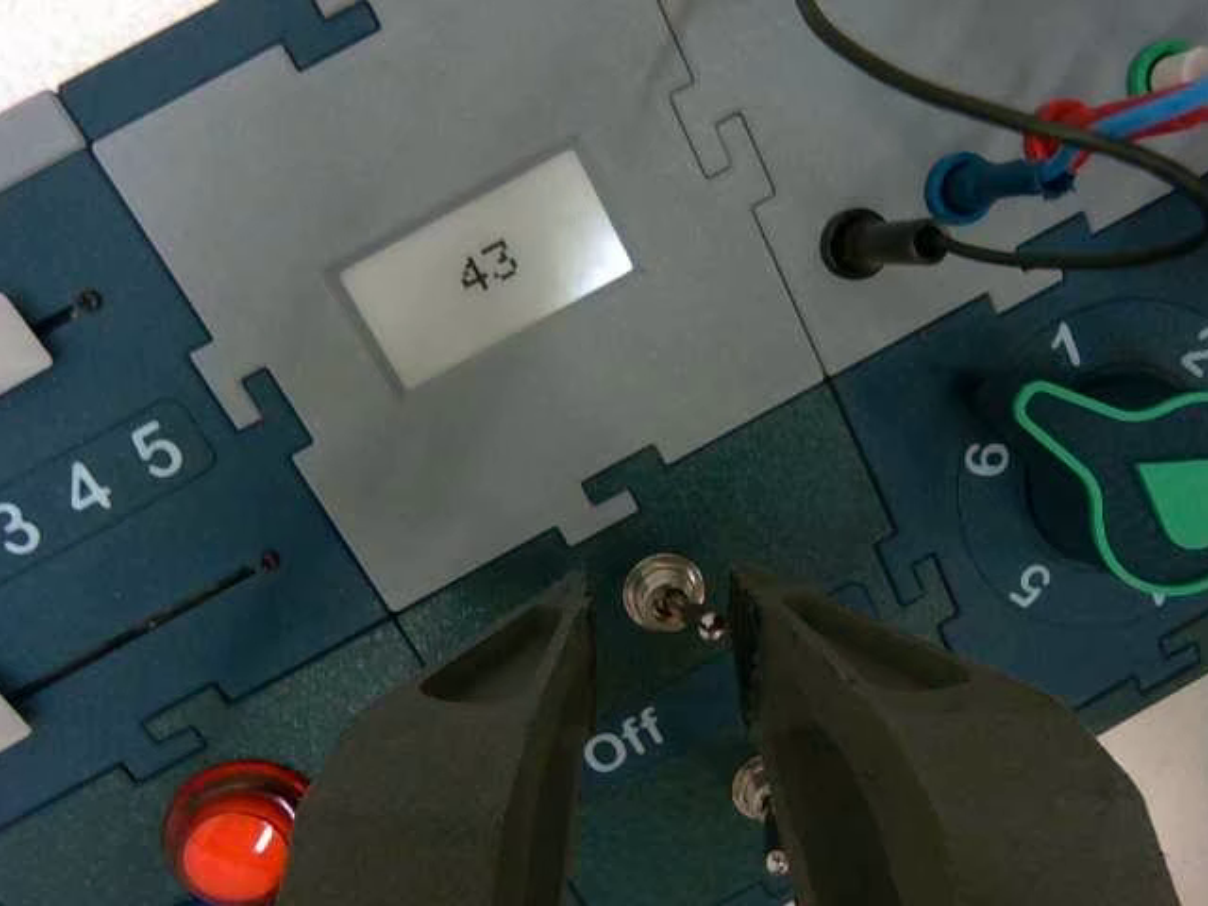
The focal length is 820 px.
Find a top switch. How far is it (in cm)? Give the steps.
Pixel: (667, 595)
Edges: (668, 632), (681, 556)
Size in the image = √((681 - 668)² + (632 - 556)²) = 77 px
True size ≈ 1.6 cm
Depth = focal length × true size / size in the image = 820 × 1.6 / 77 = 17.0 cm
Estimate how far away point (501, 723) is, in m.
0.084
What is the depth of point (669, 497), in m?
0.165
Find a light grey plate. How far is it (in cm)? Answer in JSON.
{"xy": [265, 208], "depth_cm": 14.3}
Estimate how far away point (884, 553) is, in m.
0.174
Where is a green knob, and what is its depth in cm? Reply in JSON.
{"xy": [1161, 491], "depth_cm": 15.6}
